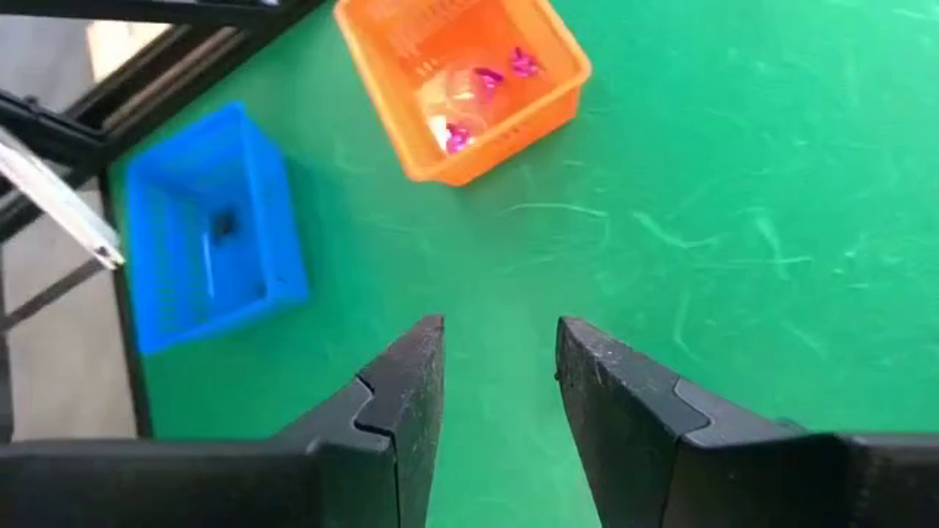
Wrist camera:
1. Tell me the gap between the fingertips and the dark trinket at (222,222).
351 millimetres.
